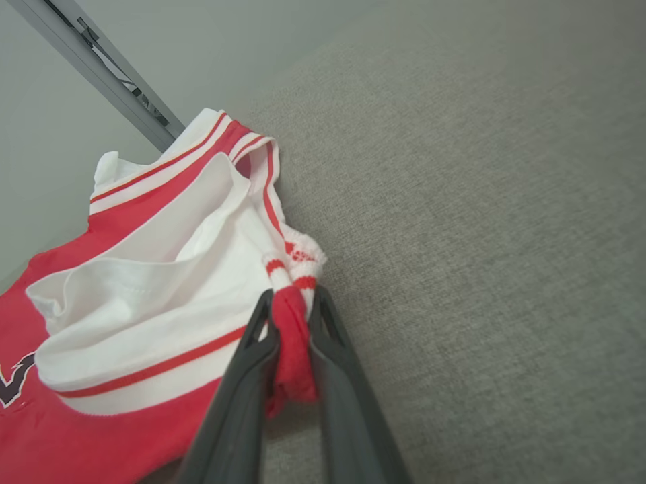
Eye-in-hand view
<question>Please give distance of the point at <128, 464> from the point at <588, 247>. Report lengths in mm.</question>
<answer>The distance is about 183mm.</answer>
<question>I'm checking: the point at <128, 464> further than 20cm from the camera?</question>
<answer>No.</answer>
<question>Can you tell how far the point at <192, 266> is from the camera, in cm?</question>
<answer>That's 14.8cm.</answer>
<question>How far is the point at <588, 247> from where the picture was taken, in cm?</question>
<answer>11.1cm from the camera.</answer>
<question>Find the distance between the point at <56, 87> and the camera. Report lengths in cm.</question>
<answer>52.0cm.</answer>
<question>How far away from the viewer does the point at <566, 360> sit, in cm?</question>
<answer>Approximately 9.5cm.</answer>
